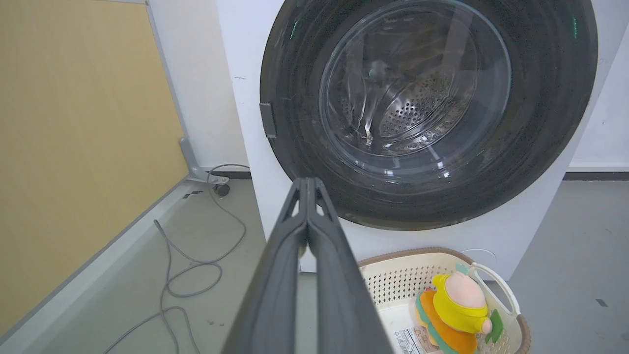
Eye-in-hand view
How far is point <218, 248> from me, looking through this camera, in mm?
Around 808 millimetres.
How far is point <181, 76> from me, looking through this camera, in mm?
Around 973 millimetres.
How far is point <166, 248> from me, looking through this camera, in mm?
Around 832 millimetres.
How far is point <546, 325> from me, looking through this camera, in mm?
Around 505 millimetres.
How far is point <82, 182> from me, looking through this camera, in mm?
Around 674 millimetres.
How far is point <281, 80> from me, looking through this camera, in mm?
Around 384 millimetres.
